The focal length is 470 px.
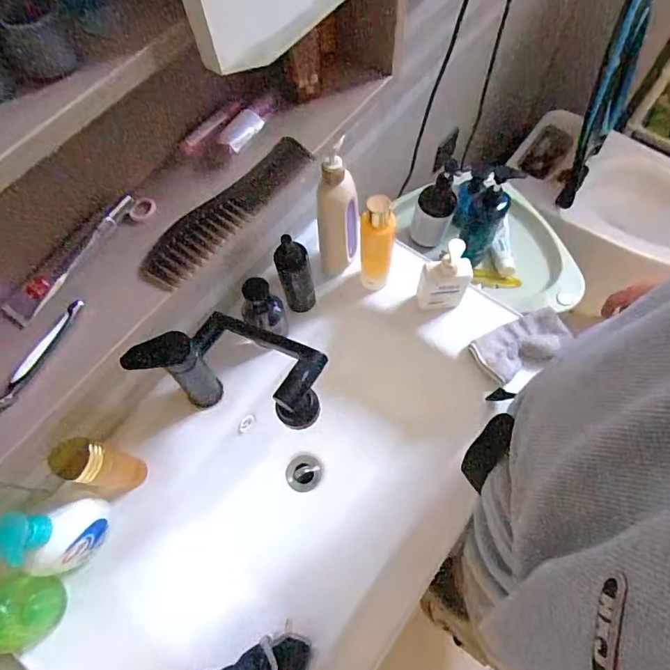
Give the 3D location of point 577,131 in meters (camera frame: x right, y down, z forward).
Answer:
(0.762, -0.642, 1.479)

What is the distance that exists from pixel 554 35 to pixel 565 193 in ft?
1.401

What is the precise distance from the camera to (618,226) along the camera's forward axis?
4.204 feet

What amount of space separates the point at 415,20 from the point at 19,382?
2.416 ft

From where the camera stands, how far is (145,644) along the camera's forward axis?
24.92 inches

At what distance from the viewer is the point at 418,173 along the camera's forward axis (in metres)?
1.247

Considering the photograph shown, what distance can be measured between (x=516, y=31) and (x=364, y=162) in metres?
0.683

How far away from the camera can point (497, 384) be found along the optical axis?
0.711m

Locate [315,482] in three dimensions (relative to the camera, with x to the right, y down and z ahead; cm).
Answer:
(-3.3, 25.2, 79.9)

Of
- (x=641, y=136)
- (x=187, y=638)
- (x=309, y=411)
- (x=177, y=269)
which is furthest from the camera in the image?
(x=641, y=136)

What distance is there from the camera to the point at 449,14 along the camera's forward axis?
30.33 inches

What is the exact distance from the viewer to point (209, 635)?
67.1 cm

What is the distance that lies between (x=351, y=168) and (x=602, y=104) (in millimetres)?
654

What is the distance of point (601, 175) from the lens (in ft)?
4.508

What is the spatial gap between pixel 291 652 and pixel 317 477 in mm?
259

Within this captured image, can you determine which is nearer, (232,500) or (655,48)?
(232,500)

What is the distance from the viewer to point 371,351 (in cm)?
75.6

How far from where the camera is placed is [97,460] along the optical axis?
0.549 m

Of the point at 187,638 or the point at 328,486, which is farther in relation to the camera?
the point at 328,486

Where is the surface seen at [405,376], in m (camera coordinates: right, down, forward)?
(0.113, 0.066, 0.752)

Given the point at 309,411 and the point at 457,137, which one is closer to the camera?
the point at 309,411

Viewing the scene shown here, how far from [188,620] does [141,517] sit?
0.158 metres

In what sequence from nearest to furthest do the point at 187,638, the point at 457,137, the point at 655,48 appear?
1. the point at 187,638
2. the point at 457,137
3. the point at 655,48
